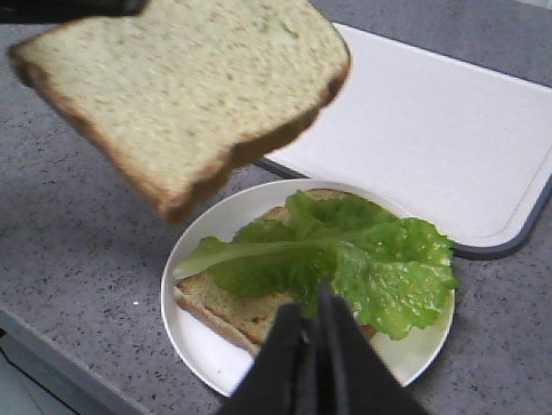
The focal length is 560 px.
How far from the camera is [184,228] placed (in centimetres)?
42.4

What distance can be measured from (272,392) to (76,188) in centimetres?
41.2

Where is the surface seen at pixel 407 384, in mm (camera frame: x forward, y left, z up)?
(327, -76, -102)

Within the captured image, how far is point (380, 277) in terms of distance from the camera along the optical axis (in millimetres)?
335

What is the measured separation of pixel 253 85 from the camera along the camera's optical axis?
26.3 centimetres

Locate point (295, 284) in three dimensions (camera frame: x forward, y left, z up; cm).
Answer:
(34.4, -1.2, -4.7)

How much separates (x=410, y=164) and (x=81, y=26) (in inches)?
11.25

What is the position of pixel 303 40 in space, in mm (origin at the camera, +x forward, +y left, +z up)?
(275, -14, 82)

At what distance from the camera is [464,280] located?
38.1 centimetres

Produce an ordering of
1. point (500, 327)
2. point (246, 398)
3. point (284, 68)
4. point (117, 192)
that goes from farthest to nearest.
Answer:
point (117, 192), point (500, 327), point (284, 68), point (246, 398)

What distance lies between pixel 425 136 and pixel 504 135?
0.226 ft

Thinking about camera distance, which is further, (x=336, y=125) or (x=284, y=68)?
(x=336, y=125)

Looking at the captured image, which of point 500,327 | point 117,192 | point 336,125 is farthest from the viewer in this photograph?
point 336,125

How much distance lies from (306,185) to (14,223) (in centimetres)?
21.9

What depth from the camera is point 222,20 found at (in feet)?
0.894

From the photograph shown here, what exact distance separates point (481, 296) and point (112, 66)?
0.880 feet

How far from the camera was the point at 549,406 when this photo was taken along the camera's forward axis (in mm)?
316

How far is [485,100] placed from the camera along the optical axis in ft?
1.718

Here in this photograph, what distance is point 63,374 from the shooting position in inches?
14.36

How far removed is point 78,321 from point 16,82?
1.019 ft

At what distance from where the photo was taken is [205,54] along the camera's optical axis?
0.868ft

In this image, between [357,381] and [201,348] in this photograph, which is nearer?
[357,381]
